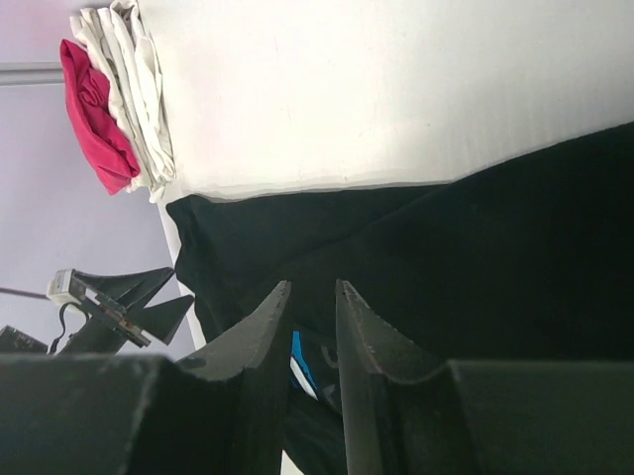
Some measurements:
### Calculate the distance from pixel 512,25 to pixel 54,409.
A) 0.142 m
B) 0.069 m
A

### Using depth, how far is pixel 475,130 from pixel 152,131?
A) 0.476 m
B) 0.300 m
A

### How far is pixel 431,79 away from pixel 242,461?
A) 0.065 m
B) 0.300 m
C) 0.139 m
C

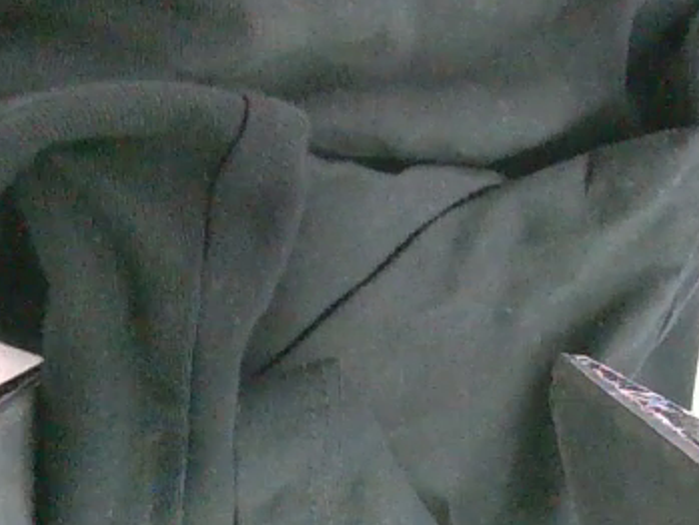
### Calculate the distance from pixel 213,353 to pixel 357,115.
A) 0.031 m
B) 0.095 m
C) 0.045 m
D) 0.065 m
D

### Using depth, how far is pixel 441,405 from pixel 393,487, in meters?
0.023 m

### How far is pixel 575,463 away from pixel 499,45?
A) 0.108 m
B) 0.053 m
A

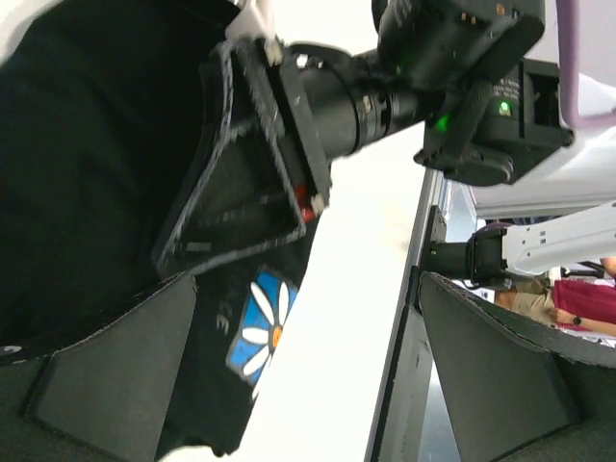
### Calculate the distance from pixel 72,38 to pixel 107,87.
A) 0.015 m
B) 0.027 m
B

### Using depth, how far is pixel 72,183 from pixel 557,302?
A) 5.427 m
B) 1.818 m
C) 3.141 m
C

### How far is pixel 417,294 away from pixel 519,86?
A) 0.073 m
B) 0.388 m
C) 0.223 m
D) 0.128 m
B

